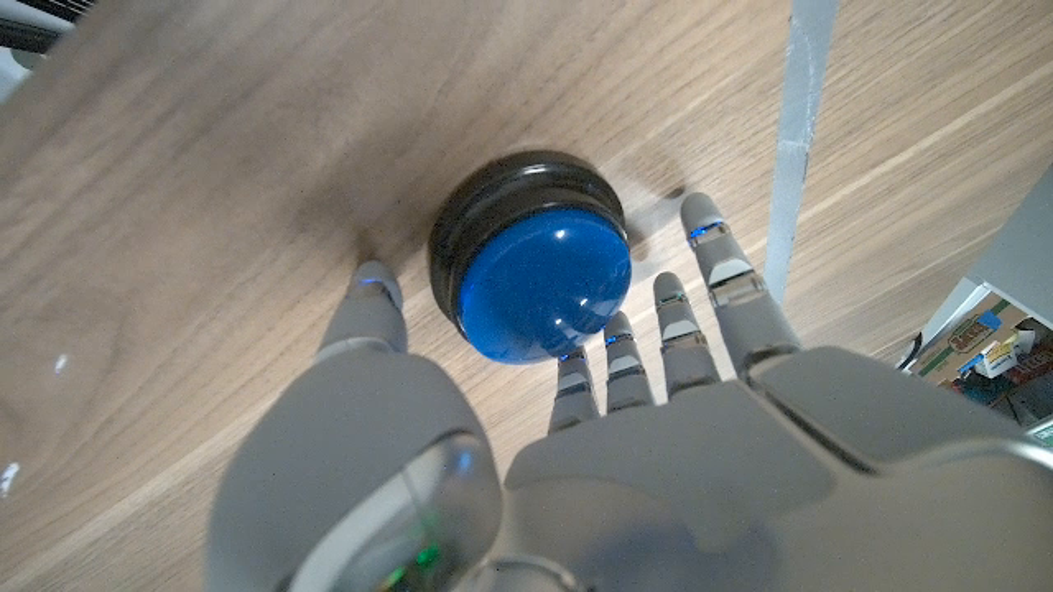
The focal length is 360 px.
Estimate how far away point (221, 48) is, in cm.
9.2
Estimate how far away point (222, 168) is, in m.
0.109
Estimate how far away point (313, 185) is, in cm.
12.0
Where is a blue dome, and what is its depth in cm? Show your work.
Pixel: (550, 272)
Edge pixels: (470, 339), (617, 233)
Size in the image = √((617 - 470)² + (339 - 233)²) = 181 px
Real size ≈ 6.8 cm
Depth = focal length · real size / size in the image = 360 · 6.8 / 181 = 13.5 cm
